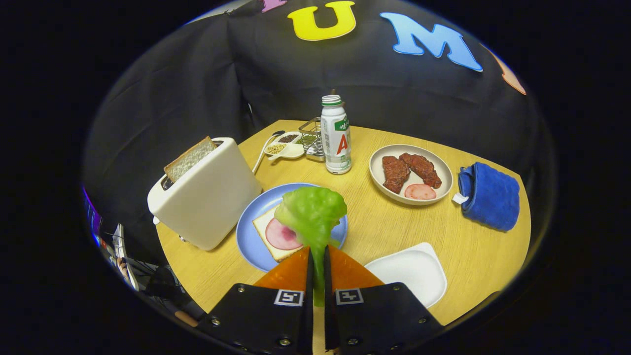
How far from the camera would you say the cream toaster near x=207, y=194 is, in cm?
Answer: 22.4 cm
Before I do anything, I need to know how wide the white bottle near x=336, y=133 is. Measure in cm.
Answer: 5.8 cm
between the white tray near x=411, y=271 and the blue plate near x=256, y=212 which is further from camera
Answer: The blue plate
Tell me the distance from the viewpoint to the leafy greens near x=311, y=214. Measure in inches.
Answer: 6.0 in
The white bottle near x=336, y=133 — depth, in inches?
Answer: 12.0 in
